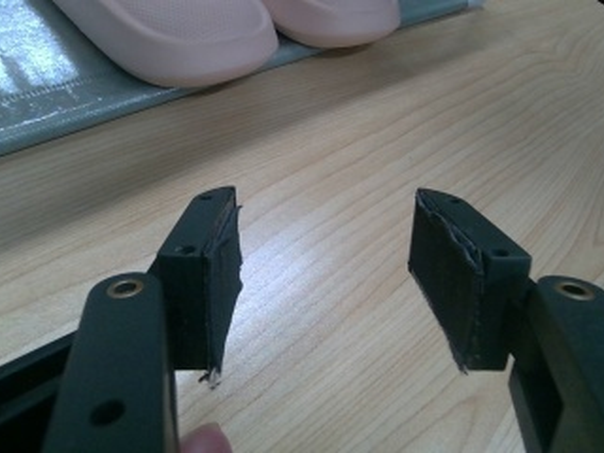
what's the real distance the spot at pixel (146, 416) to the spot at pixel (219, 91) 20.5 cm
Tell me the distance from the viewpoint to the spot at pixel (248, 61). 20.7 cm
For the spot at pixel (146, 416) and the spot at pixel (229, 163), whose distance to the camera is larger? The spot at pixel (229, 163)
please estimate depth for the spot at pixel (219, 91) 22.8 cm
What depth would a depth sensor at the camera report for the spot at pixel (285, 121)? 22.9 cm
